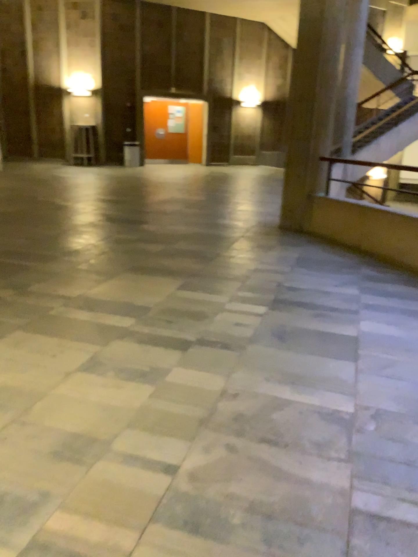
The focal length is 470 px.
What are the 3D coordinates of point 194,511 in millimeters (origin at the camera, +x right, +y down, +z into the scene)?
(-46, 773, 1512)

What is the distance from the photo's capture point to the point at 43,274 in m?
3.86

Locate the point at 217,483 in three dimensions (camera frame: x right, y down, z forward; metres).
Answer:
(0.03, 0.74, 1.64)

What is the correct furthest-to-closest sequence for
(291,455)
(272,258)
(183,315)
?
(272,258) → (183,315) → (291,455)

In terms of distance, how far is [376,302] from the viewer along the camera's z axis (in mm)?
3455

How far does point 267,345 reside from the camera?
2.71 m

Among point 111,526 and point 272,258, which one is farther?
point 272,258

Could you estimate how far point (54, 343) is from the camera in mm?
2654

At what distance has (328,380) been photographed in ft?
7.71

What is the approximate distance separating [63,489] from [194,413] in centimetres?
63

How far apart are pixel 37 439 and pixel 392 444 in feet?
4.65

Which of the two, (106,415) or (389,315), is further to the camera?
(389,315)

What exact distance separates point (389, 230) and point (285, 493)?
11.2 feet

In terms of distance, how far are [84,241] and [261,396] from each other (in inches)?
126

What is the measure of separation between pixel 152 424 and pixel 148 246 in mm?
2988

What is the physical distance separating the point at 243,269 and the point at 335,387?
1.96 meters

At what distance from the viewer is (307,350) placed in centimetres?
267

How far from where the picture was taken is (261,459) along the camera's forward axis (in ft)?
5.82

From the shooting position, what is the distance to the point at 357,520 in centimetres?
150

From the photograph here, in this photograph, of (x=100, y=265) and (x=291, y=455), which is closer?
(x=291, y=455)

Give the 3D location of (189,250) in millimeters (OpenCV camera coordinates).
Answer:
(-188, -222, 4691)

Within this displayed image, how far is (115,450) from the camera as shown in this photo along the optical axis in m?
1.80

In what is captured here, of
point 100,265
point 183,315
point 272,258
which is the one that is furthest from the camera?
point 272,258
